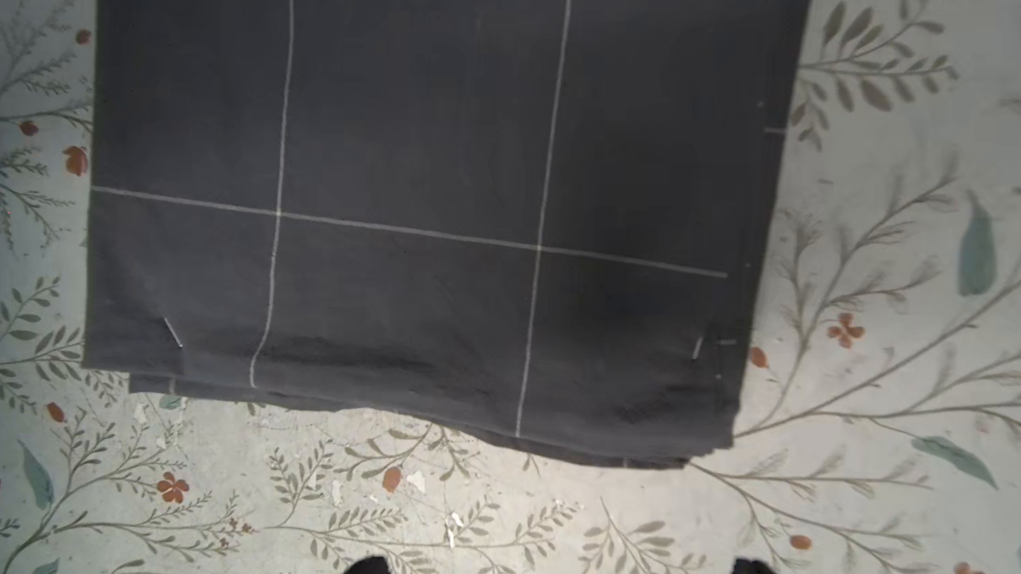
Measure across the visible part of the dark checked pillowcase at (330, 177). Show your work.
True size ≈ 23.6 cm
Edges: (93, 168), (772, 196)
Apparent size = √((772 − 93)² + (196 − 168)²) = 680 px
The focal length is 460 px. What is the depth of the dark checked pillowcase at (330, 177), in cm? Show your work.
Distance = focal length × true size / apparent size = 460 × 23.6 / 680 = 16.0 cm
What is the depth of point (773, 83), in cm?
14.6
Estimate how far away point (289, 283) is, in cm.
16.4
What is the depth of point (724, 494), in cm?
17.7
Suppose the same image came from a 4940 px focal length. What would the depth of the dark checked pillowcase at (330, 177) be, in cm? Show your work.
Distance = focal length × true size / apparent size = 4940 × 23.6 / 680 = 171.4 cm
